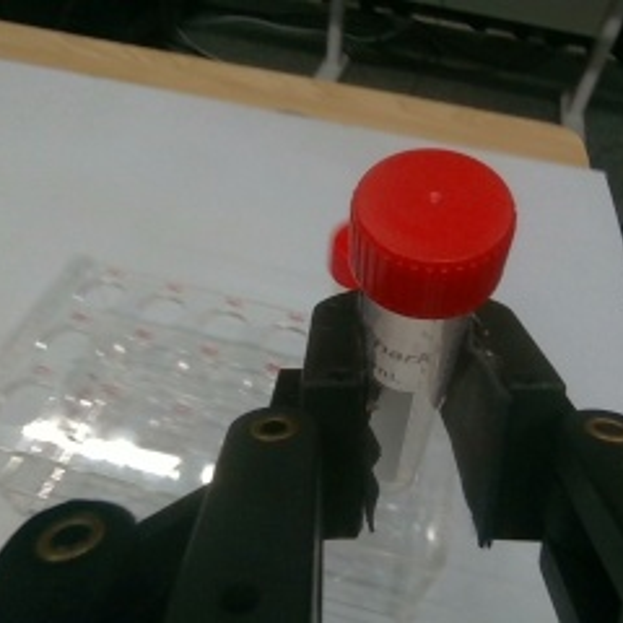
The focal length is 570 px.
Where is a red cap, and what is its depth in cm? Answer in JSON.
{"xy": [432, 214], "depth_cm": 6.1}
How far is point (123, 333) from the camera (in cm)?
19.9
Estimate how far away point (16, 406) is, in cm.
17.6
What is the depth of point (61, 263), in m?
0.310
